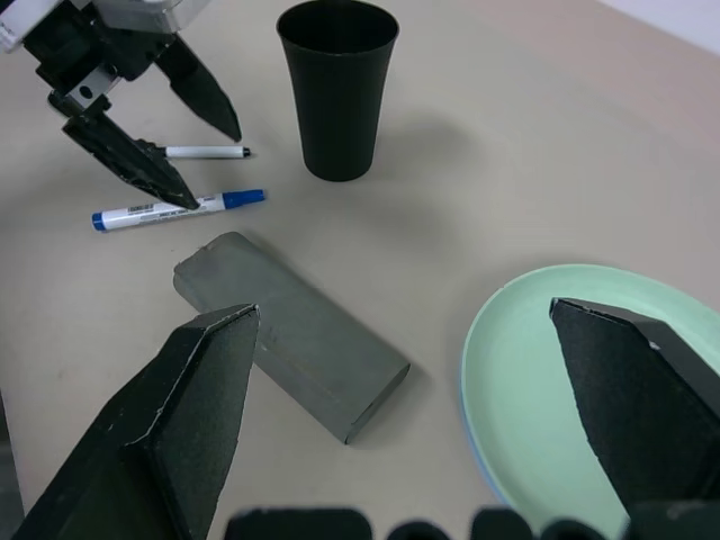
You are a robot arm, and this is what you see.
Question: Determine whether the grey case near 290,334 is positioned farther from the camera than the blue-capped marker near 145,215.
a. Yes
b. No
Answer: b

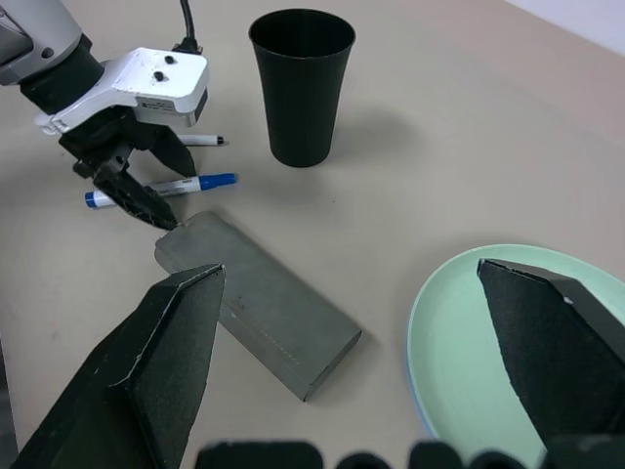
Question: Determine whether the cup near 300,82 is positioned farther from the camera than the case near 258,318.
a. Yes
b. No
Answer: a

